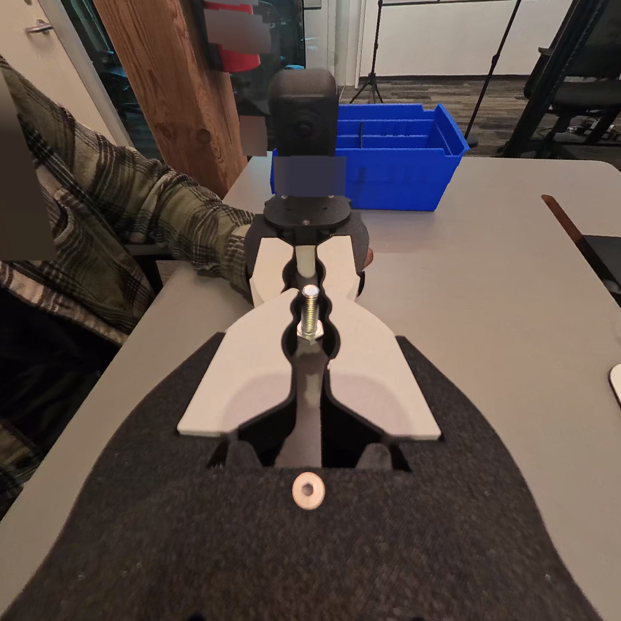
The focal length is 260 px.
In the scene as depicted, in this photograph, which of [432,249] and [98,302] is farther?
[432,249]

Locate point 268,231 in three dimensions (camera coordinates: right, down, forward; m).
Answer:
(-0.034, -0.063, 0.210)

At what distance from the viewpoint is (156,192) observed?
36.4 cm

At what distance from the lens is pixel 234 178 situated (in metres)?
0.769

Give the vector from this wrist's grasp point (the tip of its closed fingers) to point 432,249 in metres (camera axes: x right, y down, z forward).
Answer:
(0.185, -0.083, 0.250)

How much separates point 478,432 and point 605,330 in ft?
1.232

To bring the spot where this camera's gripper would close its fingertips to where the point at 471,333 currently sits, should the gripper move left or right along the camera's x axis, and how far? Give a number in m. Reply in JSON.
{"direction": "right", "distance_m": 0.186}

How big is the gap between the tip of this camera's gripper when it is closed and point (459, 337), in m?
0.233

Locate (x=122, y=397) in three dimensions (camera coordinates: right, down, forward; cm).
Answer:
(-19.3, 8.9, 26.8)

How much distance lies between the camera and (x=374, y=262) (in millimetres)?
380

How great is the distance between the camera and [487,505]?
2.01 inches

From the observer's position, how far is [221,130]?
26.48 inches

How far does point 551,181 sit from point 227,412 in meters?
0.709

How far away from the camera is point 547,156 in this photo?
200.3 cm

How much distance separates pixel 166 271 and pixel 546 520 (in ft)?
3.223

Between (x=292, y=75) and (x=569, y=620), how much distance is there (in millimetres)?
230

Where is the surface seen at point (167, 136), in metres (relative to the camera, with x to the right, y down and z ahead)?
(-0.364, -0.443, 0.664)

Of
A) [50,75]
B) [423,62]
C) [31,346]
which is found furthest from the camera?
[423,62]

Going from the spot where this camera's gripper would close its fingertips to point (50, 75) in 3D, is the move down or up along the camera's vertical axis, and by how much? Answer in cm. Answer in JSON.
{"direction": "up", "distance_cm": 132.8}

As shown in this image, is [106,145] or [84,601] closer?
[84,601]

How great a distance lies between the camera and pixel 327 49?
11.544 feet

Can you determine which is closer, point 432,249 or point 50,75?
point 432,249

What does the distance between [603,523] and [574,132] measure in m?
3.562

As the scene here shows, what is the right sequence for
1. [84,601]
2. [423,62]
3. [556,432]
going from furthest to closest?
[423,62] > [556,432] > [84,601]

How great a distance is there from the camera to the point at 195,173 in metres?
0.728

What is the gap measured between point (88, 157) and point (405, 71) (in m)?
5.118

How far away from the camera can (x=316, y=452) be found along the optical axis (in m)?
0.231
